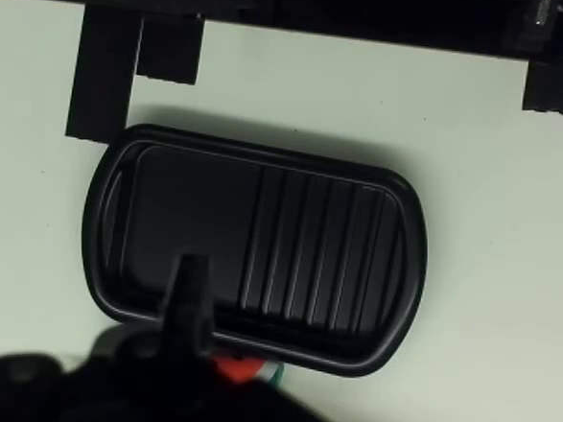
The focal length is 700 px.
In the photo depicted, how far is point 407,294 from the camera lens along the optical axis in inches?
19.86

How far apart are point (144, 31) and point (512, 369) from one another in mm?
379

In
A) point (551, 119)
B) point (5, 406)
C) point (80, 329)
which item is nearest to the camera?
point (5, 406)

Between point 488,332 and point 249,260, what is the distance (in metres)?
0.185

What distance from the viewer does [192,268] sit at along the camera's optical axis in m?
0.148

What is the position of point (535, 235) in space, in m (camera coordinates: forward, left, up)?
(0.514, -0.183, -0.017)

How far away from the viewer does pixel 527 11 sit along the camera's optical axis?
45.5cm

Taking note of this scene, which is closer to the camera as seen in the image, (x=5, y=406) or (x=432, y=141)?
(x=5, y=406)

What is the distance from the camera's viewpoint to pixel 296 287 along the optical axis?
54.0 cm

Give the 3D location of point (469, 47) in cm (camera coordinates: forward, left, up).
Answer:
(51.7, -13.8, 12.0)

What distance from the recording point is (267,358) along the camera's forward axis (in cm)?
52.5

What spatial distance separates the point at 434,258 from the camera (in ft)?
1.729

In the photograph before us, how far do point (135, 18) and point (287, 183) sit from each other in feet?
0.582

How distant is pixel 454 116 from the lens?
20.27 inches

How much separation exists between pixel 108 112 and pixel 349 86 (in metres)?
0.193

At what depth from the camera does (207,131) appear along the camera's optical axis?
1.794ft

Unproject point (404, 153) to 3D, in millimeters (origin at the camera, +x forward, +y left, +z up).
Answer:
(523, -91, 43)

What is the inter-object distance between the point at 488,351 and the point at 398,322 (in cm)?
7.6

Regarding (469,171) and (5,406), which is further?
(469,171)

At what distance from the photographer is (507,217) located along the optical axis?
516 mm

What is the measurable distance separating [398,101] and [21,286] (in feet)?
1.125

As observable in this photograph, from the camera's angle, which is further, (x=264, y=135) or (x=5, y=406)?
(x=264, y=135)

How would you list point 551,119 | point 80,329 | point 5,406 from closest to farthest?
1. point 5,406
2. point 551,119
3. point 80,329
